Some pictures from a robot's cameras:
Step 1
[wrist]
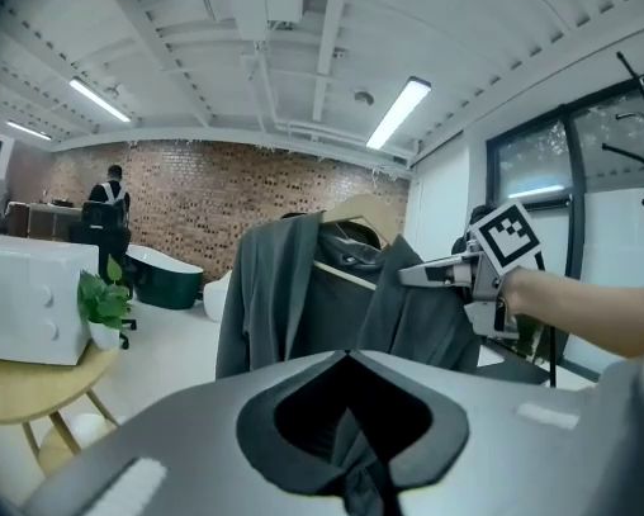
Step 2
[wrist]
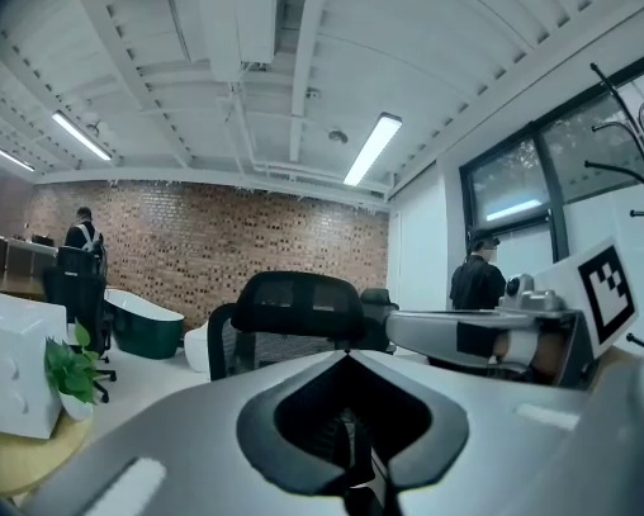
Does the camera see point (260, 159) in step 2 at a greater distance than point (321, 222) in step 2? Nope.
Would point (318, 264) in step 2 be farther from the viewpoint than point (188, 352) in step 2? Yep.
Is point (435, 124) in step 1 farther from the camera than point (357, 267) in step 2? Nope.
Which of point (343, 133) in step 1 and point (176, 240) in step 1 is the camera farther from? Point (176, 240) in step 1.
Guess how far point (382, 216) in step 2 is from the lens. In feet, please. 10.1 ft.
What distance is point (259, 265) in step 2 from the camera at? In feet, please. 8.8 ft.
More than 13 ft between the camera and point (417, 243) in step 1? Nope.
